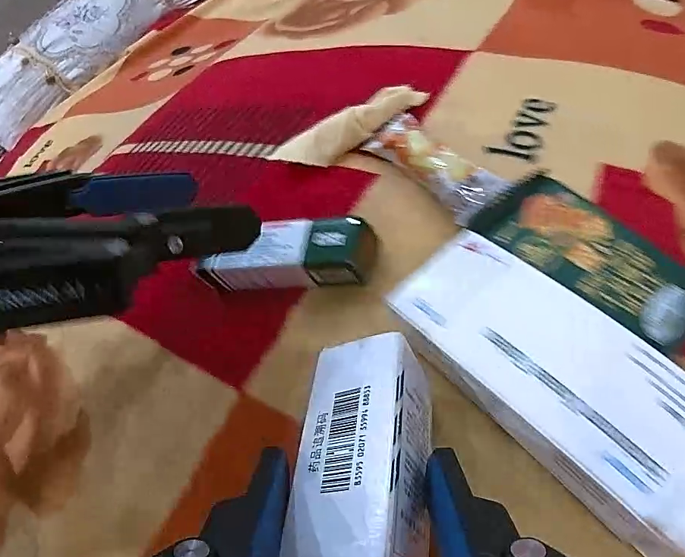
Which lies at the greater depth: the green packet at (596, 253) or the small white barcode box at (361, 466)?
the green packet
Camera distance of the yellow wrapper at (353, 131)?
about 23.7 centimetres
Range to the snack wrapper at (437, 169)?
about 19.3 centimetres
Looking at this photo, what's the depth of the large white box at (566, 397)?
about 11.6 centimetres
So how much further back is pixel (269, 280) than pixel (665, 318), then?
about 6.6 centimetres
